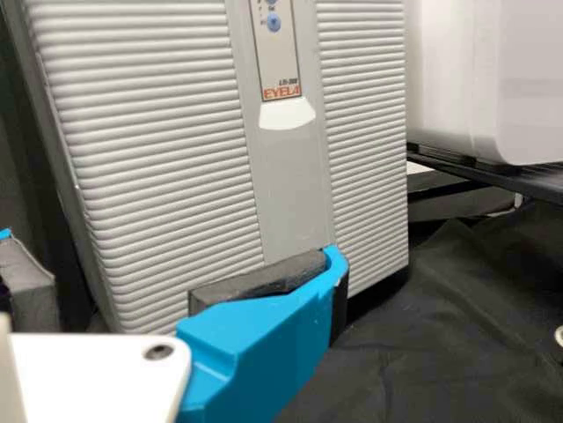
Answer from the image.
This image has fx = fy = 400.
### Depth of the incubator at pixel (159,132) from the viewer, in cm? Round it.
26

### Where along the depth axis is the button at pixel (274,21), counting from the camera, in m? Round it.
0.29

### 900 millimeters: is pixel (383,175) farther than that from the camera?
nope

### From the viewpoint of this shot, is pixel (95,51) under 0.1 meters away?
nope

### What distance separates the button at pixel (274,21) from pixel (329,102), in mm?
77

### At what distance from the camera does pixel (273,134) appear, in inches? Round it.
12

